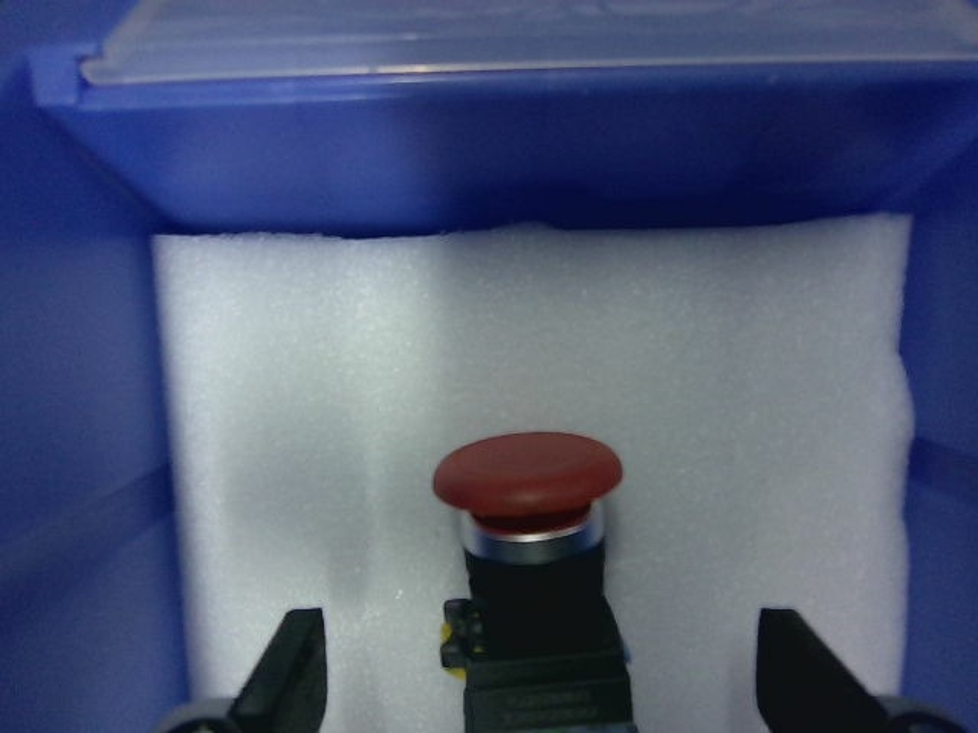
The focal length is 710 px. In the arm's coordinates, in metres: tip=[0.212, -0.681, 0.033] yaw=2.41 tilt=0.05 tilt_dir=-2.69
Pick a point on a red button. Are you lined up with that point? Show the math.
Red button: at (524, 474)
Going straight down, the gripper lands at: (548, 623)
Gap right in the image ~ -0.005 m
Gap up in the image ~ 0.037 m
Image right, in the arm's axes = (cos(yaw), sin(yaw)) = (cos(2.41), sin(2.41)) = (-0.744, 0.668)
Image up, in the arm's axes = (-sin(yaw), cos(yaw)) = (-0.668, -0.744)
Move = gap right * image right + gap up * image up = -0.005 * (-0.744, 0.668) + 0.037 * (-0.668, -0.744) = (-0.021, -0.031) m
Target = tip + move = (0.212, -0.681) + (-0.021, -0.031) = (0.191, -0.712) m
Distance to move = sqrt((-0.021)**2 + (-0.031)**2) = 0.037 m
Lined up (within 0.02 m)? 0.037 >= 0.02, so no
